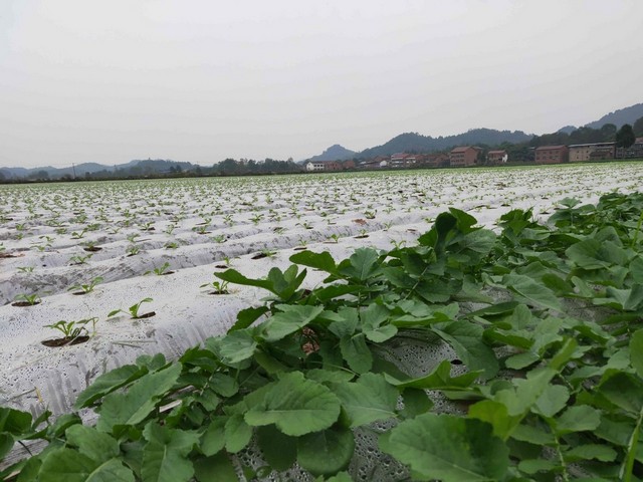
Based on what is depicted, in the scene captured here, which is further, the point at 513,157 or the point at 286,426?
the point at 513,157

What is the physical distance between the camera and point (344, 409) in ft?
2.35

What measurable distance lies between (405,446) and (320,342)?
50 cm

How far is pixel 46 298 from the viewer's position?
234 centimetres

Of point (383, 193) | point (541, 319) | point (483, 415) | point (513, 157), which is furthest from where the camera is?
point (513, 157)

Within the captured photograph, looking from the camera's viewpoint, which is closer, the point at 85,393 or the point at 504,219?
the point at 85,393

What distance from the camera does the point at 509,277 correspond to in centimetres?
121

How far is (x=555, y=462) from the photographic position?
62 centimetres

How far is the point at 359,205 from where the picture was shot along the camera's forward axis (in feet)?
25.5

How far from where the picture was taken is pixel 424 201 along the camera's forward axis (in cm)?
798

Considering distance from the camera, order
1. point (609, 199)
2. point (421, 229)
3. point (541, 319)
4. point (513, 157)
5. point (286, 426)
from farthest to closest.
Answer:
point (513, 157) → point (421, 229) → point (609, 199) → point (541, 319) → point (286, 426)

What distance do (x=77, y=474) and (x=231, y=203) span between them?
27.9 ft

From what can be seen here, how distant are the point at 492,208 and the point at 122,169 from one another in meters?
47.5

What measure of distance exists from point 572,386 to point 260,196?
10.1 metres

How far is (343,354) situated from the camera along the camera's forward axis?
0.91 metres

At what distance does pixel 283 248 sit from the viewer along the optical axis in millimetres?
4293

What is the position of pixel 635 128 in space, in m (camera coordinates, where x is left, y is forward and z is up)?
(-55.80, 68.00, 20.09)

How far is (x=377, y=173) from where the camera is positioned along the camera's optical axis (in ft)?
87.4

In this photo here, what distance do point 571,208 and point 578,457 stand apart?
2281 millimetres

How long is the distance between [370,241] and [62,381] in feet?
8.90

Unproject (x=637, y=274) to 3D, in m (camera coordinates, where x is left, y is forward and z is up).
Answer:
(-1.00, 1.21, -0.11)

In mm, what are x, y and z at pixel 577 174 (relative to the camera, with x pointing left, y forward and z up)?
(-10207, 15273, 2667)

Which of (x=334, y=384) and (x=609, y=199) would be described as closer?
(x=334, y=384)
